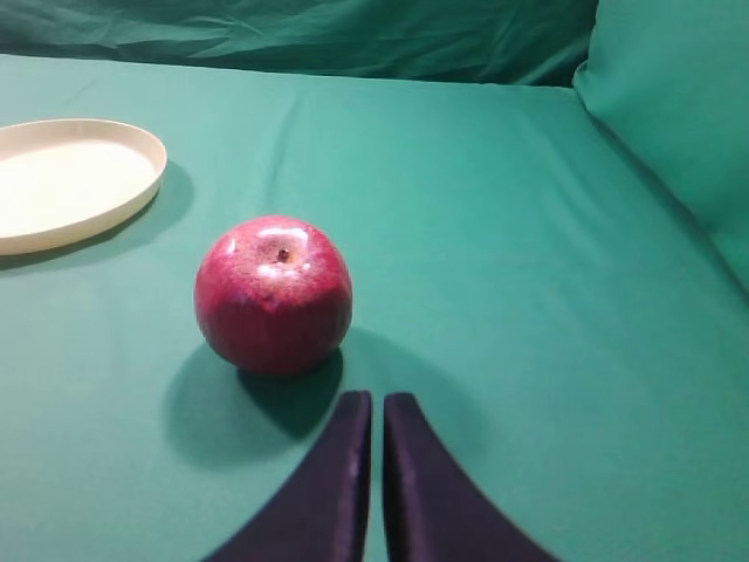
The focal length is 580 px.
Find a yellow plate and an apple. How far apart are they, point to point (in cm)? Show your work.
Yellow plate: at (70, 185), depth ≈ 45.1 cm
Apple: at (273, 293), depth ≈ 26.4 cm
Difference in the image plane ≈ 20.3 cm
Depth difference = 45.1 − 26.4 = 18.7 cm
Distance = √(difference in the image plane² + depth difference²) = √(20.3² + 18.7²) = 27.6 cm
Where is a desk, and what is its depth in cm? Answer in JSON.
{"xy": [527, 293], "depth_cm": 37.3}
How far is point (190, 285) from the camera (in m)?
0.367
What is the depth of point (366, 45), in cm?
69.4
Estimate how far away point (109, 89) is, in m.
0.627
